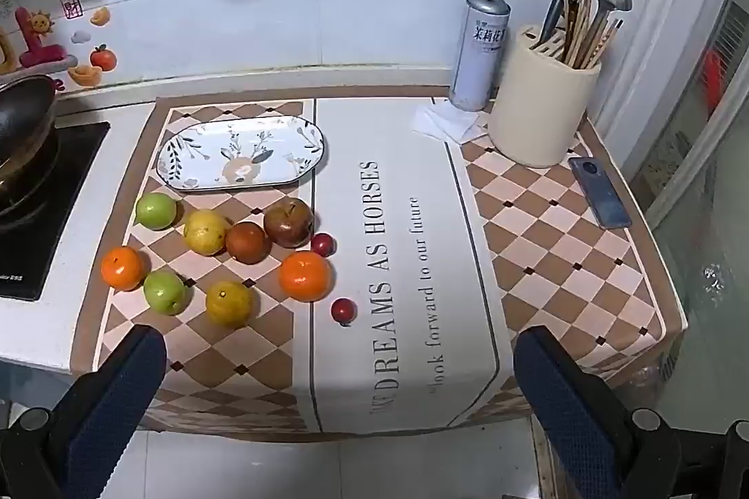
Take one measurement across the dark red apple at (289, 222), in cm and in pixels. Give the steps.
True size: about 6.8 cm
Opposite edges: (266, 234), (312, 211)
Apparent size = sqrt((312 - 266)^2 + (234 - 211)^2) = 51 px
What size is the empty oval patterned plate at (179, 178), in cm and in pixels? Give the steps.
True size: about 28.1 cm
Opposite edges: (155, 162), (324, 144)
Apparent size = sqrt((324 - 155)^2 + (162 - 144)^2) = 170 px
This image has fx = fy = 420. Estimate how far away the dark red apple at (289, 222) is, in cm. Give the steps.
Distance from the camera = focal length * true size / apparent size = 420 * 6.8 / 51 = 56.0 cm
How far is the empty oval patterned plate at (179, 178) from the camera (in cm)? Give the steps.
Distance from the camera = focal length * true size / apparent size = 420 * 28.1 / 170 = 69.4 cm
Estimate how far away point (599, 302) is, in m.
0.504
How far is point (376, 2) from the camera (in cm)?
67.1
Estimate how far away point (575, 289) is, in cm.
51.9
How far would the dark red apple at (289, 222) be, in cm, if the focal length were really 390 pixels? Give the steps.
Distance from the camera = focal length * true size / apparent size = 390 * 6.8 / 51 = 52.0 cm
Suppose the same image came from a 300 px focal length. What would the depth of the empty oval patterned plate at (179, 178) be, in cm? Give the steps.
Distance from the camera = focal length * true size / apparent size = 300 * 28.1 / 170 = 49.6 cm
